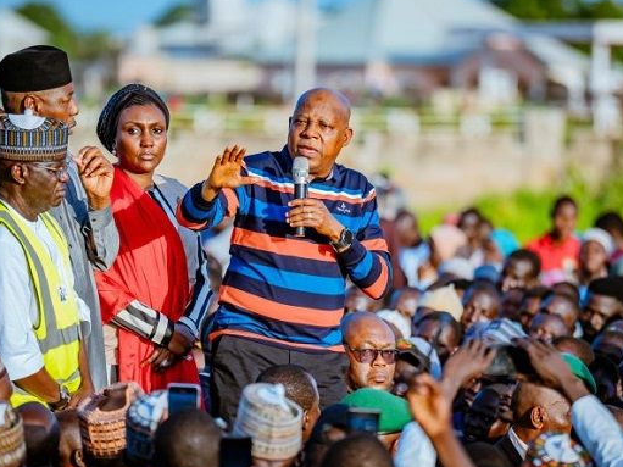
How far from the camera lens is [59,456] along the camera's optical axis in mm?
4628

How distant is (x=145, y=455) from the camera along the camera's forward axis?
4.18 m

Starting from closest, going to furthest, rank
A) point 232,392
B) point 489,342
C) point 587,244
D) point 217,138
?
point 489,342, point 232,392, point 587,244, point 217,138

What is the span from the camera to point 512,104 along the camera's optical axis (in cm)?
3094

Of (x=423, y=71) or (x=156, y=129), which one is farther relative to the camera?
(x=423, y=71)

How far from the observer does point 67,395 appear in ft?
17.1

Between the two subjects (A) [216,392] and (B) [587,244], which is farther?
(B) [587,244]

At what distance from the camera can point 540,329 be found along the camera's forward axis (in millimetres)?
7830

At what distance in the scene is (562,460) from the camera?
13.6 ft

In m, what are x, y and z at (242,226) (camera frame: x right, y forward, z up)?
(-0.28, 5.53, 0.03)

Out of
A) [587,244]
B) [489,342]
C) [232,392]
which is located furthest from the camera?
[587,244]

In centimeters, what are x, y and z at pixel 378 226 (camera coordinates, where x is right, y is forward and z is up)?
(28, 571, 3)

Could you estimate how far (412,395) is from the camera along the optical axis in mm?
4003

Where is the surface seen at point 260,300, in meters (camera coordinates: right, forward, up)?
(-0.20, 5.46, -0.26)

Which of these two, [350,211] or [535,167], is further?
[535,167]

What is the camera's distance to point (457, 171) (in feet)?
85.8

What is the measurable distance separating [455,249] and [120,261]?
6.48 meters

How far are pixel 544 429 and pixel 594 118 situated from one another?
24253 millimetres

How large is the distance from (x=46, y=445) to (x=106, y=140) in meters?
2.02

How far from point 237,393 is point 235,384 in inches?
1.3

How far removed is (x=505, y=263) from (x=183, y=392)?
6203mm

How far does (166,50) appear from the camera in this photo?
193 ft

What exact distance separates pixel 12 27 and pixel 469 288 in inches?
1769
